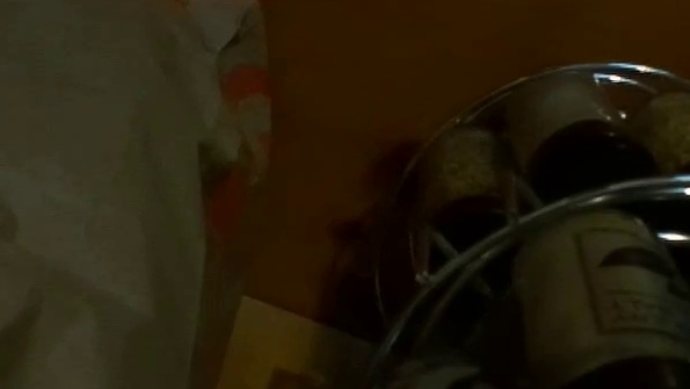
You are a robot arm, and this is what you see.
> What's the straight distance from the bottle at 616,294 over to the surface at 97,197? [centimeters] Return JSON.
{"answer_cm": 10.4}
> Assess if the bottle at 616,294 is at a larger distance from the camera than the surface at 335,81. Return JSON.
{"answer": false}
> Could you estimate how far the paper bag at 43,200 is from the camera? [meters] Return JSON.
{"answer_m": 0.159}
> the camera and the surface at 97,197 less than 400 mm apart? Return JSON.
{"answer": true}
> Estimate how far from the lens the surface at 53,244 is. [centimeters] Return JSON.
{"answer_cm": 15.0}
